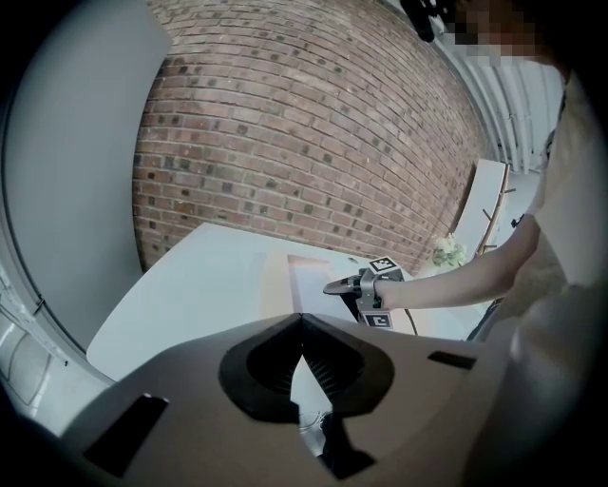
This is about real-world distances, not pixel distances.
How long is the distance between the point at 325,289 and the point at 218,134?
0.669 m

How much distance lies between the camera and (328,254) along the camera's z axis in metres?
0.692

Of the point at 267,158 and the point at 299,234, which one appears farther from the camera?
the point at 299,234

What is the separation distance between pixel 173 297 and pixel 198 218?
0.442m

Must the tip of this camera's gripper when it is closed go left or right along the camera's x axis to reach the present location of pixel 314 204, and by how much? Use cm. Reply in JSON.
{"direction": "right", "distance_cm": 5.3}

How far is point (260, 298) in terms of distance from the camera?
0.837 ft

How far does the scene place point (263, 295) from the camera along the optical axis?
0.263 metres

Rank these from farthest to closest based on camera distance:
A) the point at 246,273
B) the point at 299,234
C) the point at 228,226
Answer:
the point at 299,234
the point at 228,226
the point at 246,273

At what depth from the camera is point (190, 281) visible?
28.2 centimetres

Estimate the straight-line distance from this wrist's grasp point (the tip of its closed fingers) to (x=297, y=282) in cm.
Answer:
31.6

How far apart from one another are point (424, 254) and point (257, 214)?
132.2 cm

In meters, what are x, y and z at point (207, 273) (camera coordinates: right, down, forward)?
(-0.241, 0.078, 0.326)

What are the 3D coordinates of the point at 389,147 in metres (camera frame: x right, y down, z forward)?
(0.448, -0.483, 0.583)

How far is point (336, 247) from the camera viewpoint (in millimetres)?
777

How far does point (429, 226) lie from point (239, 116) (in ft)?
4.451

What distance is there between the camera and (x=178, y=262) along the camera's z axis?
0.311 m

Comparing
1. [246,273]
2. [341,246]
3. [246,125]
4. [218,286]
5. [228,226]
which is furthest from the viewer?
[341,246]

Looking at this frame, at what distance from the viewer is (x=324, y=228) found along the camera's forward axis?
711 millimetres

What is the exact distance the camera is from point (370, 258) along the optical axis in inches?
34.37

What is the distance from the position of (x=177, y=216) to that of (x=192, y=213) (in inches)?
3.20

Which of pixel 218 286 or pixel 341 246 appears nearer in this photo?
pixel 218 286

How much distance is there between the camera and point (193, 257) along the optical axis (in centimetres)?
35.5

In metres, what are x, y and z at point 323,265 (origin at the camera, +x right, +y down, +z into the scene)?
(0.079, 0.083, 0.513)

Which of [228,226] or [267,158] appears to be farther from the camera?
[228,226]

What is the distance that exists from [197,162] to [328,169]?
1.809ft

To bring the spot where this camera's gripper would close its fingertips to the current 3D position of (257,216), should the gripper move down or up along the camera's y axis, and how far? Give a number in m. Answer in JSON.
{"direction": "up", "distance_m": 0.171}

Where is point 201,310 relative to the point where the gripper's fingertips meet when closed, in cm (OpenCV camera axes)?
(-20.3, 7.9, 12.3)
